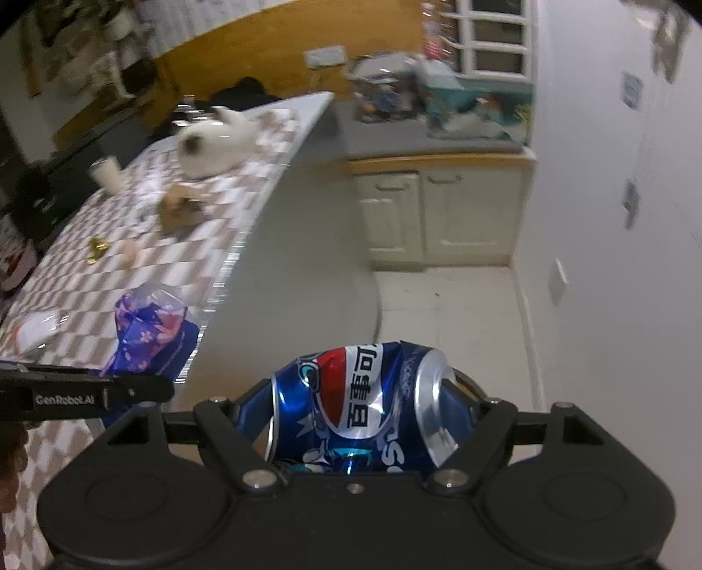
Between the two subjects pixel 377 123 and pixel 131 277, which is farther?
pixel 377 123

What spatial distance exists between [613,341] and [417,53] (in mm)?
1227

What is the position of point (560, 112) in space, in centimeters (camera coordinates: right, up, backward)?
(48.6, 46.3, -57.3)

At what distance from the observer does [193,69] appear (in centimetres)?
113.9

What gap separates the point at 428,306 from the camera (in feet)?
3.898

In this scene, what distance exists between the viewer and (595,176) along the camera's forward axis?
485 mm

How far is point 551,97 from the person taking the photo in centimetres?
59.9

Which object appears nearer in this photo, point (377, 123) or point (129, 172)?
point (129, 172)

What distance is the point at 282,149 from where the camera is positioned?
0.505m

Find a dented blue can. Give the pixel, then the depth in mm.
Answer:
[369, 408], 113 mm

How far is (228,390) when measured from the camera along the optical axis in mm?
339

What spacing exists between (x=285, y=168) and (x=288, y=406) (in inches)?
18.31

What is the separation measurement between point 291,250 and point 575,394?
68.9 centimetres

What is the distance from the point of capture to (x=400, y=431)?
0.107 metres

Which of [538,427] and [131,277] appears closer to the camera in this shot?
[538,427]

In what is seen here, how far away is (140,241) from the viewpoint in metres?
0.443

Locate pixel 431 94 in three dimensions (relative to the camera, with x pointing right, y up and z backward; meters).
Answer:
(0.208, 0.603, -0.783)

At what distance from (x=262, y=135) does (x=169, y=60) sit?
4.206 ft
